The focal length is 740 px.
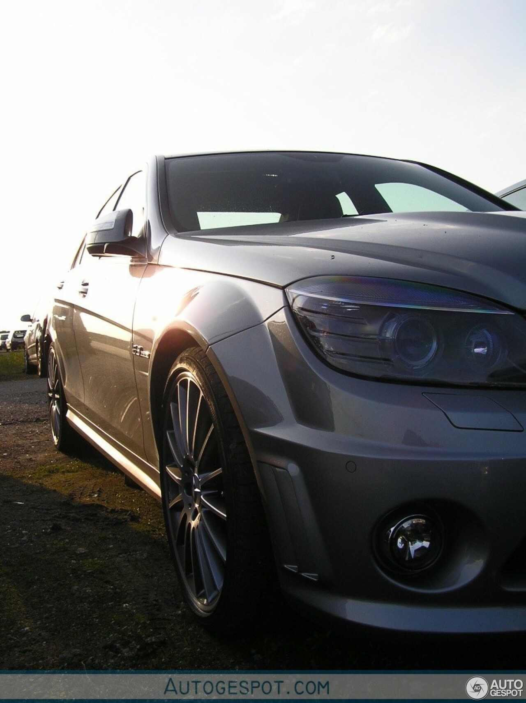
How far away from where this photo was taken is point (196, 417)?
6.82 ft

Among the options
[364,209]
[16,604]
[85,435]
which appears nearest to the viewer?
[16,604]

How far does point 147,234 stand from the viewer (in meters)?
2.76

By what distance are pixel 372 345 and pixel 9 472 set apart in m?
3.25

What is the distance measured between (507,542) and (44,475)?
125 inches

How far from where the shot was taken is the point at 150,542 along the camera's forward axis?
2.90 m

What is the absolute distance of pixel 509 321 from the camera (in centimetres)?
161

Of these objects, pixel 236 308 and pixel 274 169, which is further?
pixel 274 169

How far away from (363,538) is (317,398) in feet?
1.00

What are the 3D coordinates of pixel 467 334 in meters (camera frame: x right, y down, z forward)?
(0.44, -0.04, 1.61)

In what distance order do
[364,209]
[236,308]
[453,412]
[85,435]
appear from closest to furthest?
[453,412] < [236,308] < [364,209] < [85,435]

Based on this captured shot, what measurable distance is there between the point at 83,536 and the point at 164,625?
3.11 ft

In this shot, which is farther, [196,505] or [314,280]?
[196,505]

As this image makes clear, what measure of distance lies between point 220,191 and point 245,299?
119cm

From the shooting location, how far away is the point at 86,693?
1787 mm

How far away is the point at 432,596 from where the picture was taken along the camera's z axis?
1523 mm

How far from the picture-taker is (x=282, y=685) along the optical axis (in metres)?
1.76

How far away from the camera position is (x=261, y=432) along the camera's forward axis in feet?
5.55

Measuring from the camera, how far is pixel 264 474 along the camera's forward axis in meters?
1.69

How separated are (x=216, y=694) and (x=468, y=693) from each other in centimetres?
59

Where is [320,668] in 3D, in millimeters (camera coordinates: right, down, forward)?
(143, 787, 1841)

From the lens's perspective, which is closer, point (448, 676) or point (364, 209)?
point (448, 676)

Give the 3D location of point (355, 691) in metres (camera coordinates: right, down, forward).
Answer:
(0.22, 0.79, 1.72)
